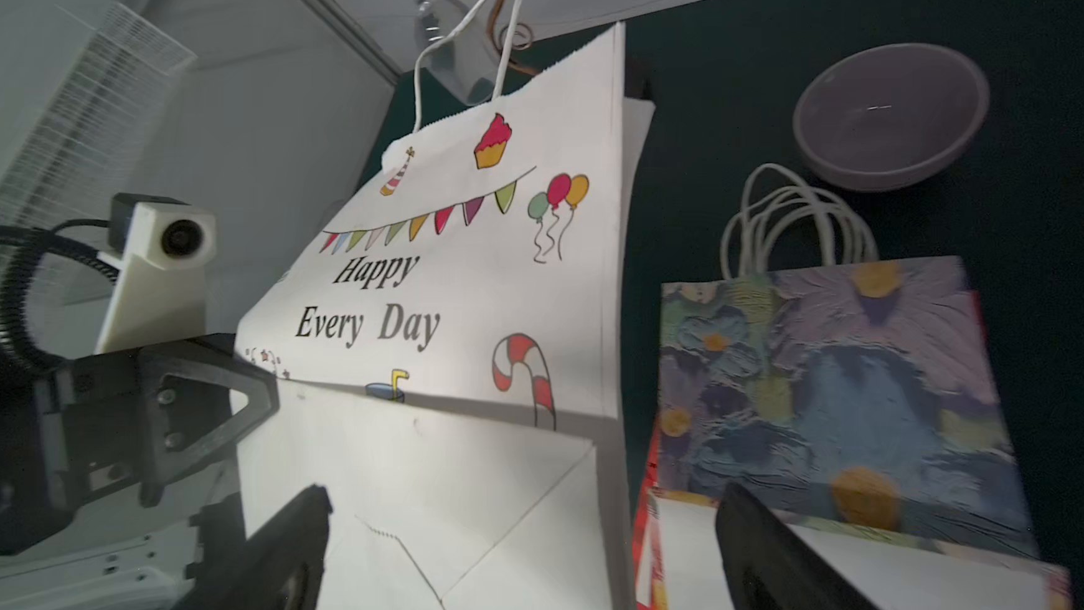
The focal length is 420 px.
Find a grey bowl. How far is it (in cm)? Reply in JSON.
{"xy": [890, 114], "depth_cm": 36.1}
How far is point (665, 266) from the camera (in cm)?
44.5
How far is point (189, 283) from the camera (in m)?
0.224
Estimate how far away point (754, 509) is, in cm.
8.5
